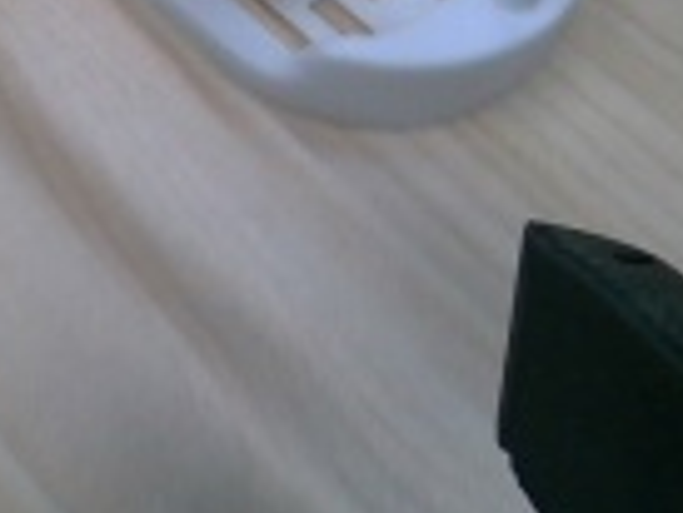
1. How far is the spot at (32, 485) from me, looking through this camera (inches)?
5.5
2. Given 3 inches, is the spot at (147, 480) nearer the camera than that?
Nope
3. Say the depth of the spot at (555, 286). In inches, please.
3.9
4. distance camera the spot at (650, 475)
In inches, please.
3.4
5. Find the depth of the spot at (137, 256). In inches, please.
6.2
